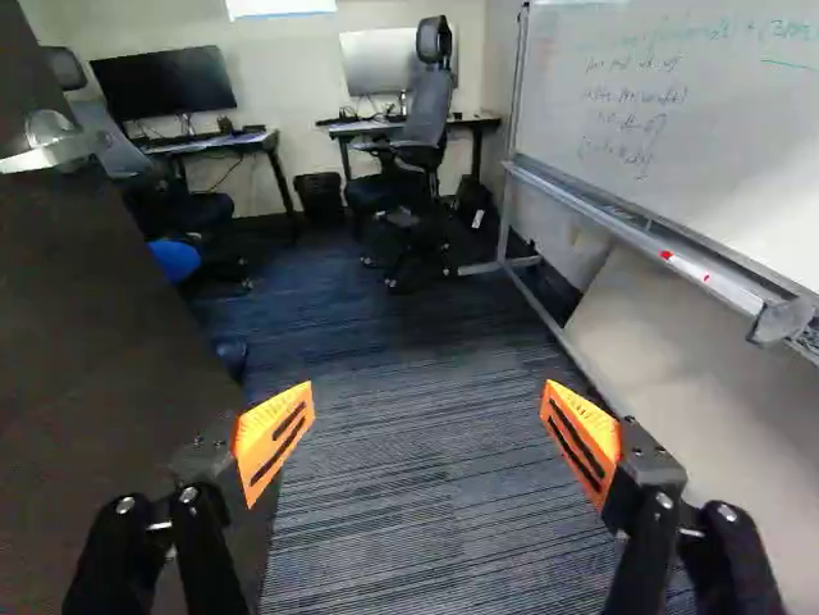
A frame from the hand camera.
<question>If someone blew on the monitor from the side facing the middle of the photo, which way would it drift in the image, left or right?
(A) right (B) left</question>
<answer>B</answer>
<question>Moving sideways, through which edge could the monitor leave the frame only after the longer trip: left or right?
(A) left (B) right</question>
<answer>B</answer>
